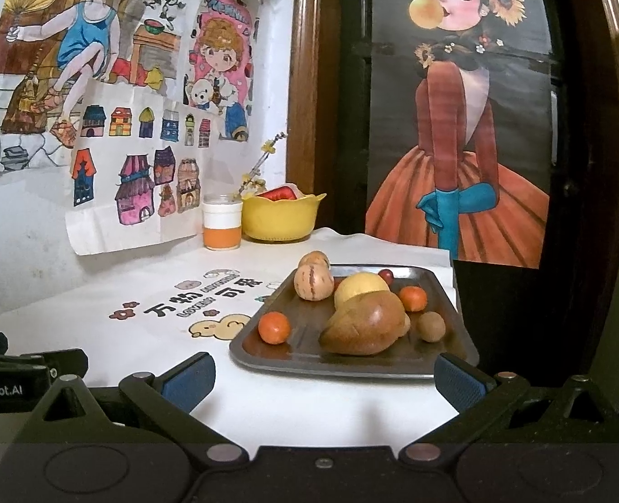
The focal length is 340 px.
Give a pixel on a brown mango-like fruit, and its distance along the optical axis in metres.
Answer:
[364, 326], 0.263 metres

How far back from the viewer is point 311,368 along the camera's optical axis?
0.799ft

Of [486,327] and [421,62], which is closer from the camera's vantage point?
[421,62]

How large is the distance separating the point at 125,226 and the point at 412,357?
459 mm

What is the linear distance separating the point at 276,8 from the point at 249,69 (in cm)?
25.8

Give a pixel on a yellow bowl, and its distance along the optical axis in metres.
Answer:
(282, 220), 0.712 metres

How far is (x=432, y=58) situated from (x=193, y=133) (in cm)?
77.6

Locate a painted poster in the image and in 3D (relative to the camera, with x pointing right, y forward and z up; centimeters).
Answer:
(457, 143), at (45.0, 93.9, 34.1)

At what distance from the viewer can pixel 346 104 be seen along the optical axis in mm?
1017

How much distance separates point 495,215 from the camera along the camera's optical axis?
37.26 inches

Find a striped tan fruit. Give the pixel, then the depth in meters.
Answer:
(313,282), 0.404 meters

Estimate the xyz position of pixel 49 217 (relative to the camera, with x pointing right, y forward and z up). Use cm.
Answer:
(-35.3, 35.8, 5.3)

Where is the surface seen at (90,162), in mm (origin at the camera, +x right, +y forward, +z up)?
(-322, 411, 136)

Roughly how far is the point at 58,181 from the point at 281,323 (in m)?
0.37

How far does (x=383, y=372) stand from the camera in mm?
234

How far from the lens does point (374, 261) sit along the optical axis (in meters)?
0.62

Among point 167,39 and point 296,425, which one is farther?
point 167,39

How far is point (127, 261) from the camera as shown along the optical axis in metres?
0.50

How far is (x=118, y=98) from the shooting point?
1.405 ft

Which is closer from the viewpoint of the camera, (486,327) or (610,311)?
(610,311)

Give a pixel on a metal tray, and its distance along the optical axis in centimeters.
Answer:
(450, 308), 33.8 centimeters

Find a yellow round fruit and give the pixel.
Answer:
[359,285]

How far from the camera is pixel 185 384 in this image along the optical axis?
0.10 metres
